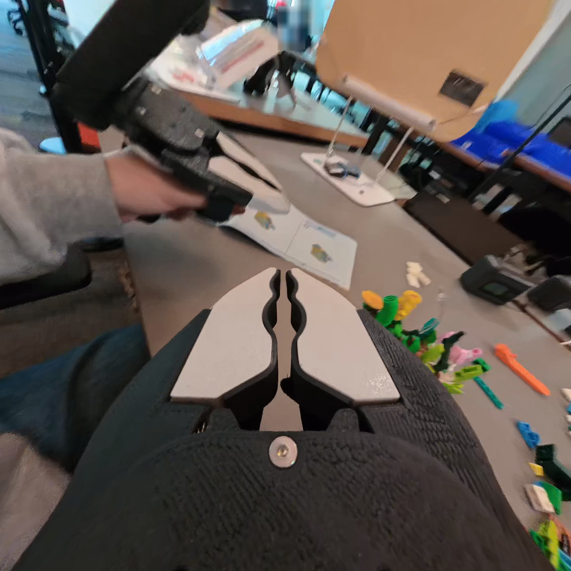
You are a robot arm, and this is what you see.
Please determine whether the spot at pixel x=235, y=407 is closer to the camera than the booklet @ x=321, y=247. Yes
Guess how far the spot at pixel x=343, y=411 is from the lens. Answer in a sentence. The spot at pixel x=343, y=411 lies at roughly 6.0 centimeters from the camera.
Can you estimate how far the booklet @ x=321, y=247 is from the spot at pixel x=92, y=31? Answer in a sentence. Measured in 3D, the distance from the spot at pixel x=92, y=31 to the booklet @ x=321, y=247 is 29.6 centimeters.
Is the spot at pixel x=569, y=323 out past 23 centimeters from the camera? Yes
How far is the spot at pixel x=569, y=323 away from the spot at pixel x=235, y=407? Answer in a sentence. Measured point to point, the spot at pixel x=569, y=323 and the spot at pixel x=235, y=407 are 70.2 centimeters apart.
